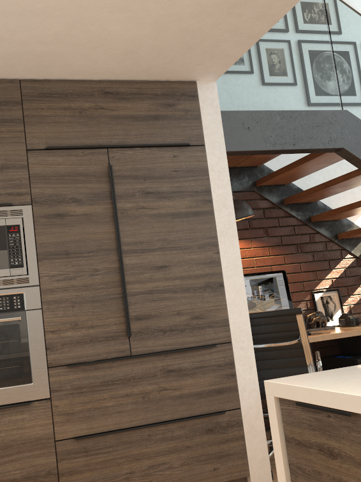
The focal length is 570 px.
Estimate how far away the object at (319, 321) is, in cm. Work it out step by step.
Opposite edges: (305, 326), (330, 318)
Real size ≈ 22.2 cm
Apparent size = √((330 - 305)² + (326 - 318)²) = 26 px
Distance = focal length · real size / apparent size = 570 · 22.2 / 26 = 486.7 cm
